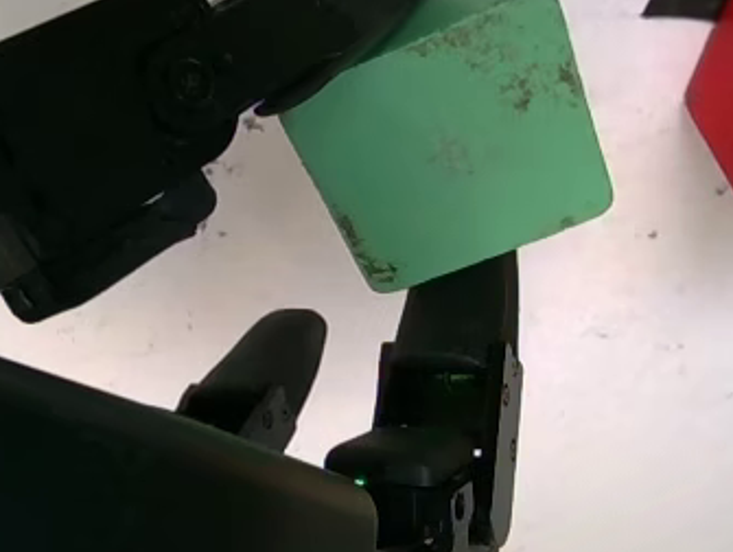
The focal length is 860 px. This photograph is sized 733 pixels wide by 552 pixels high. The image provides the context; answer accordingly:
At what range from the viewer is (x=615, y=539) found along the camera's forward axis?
0.495 m

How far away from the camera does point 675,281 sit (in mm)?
323

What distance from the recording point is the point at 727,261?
0.317 m

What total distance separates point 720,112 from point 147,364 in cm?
21.6

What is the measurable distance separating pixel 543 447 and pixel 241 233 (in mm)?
200

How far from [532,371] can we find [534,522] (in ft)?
0.479

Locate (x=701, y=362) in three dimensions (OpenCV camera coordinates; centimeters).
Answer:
(13.7, 3.6, 36.5)

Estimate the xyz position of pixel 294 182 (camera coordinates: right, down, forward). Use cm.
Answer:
(-2.3, -2.9, 26.6)

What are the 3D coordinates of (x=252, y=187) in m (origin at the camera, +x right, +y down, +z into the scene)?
(-0.035, -0.027, 0.265)

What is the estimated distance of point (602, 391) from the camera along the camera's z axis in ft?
1.229

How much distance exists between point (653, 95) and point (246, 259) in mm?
136

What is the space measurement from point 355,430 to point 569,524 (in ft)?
0.537

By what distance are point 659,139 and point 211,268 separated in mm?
149

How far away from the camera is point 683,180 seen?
0.931 feet

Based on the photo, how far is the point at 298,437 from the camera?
1.234 ft

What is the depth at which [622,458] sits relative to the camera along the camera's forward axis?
1.384 ft

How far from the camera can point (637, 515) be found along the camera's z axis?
0.472 metres

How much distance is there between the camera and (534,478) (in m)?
0.430
